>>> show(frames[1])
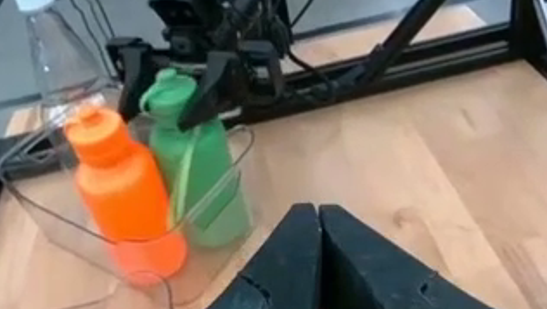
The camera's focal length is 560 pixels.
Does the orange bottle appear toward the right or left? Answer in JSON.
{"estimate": "left"}
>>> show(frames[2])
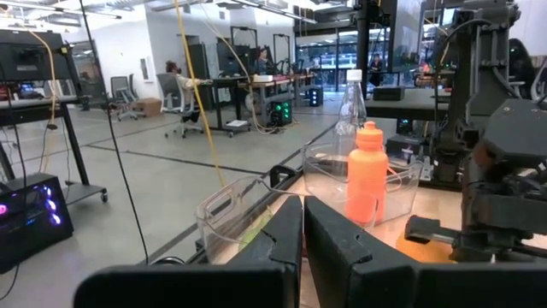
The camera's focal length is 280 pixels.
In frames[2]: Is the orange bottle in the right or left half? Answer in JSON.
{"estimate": "right"}
